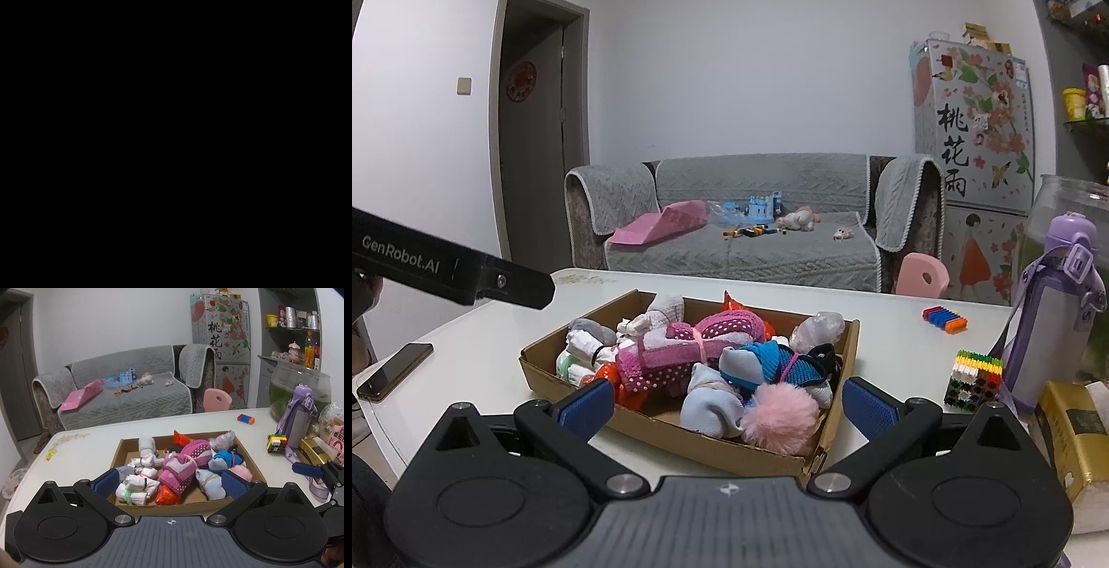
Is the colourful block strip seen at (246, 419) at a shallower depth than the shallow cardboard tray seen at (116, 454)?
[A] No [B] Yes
A
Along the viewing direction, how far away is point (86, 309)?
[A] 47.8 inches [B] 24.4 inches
A
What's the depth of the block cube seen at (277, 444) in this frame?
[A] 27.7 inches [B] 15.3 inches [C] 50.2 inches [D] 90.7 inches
B
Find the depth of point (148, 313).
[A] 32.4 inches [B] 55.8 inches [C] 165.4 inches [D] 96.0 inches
B
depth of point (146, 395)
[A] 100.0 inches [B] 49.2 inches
B
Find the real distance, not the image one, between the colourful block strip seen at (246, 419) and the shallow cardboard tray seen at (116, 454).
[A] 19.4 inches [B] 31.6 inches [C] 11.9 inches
A
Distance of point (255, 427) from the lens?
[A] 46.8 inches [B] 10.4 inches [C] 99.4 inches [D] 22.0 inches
D
